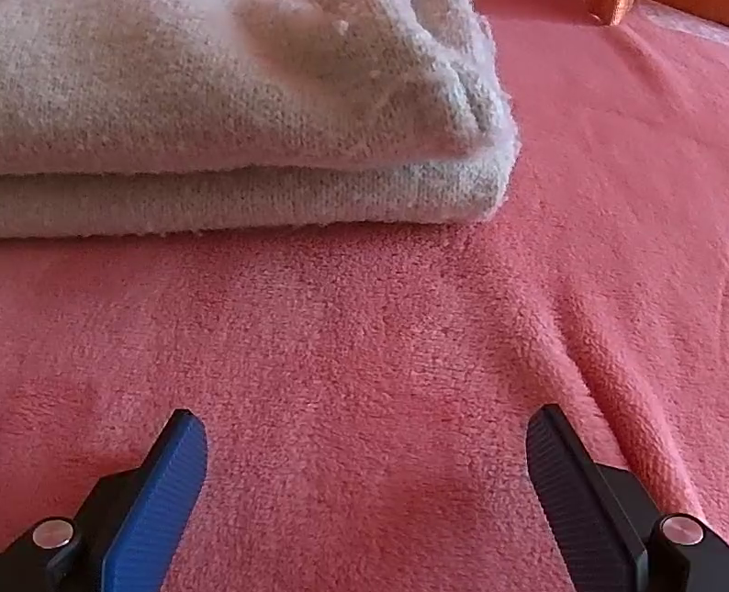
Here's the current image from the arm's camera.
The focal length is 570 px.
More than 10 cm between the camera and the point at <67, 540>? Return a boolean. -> false
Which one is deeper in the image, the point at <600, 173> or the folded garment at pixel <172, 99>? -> the point at <600, 173>
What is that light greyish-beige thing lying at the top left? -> It looks like a folded piece of soft knitted fabric, possibly a garment.
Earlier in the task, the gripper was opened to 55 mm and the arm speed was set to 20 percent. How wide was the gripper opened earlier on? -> The gripper was opened to 55 mm.
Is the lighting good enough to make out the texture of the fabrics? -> Yes, it's bright enough
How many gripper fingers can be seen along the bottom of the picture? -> There are two gripper fingers, one on each side.
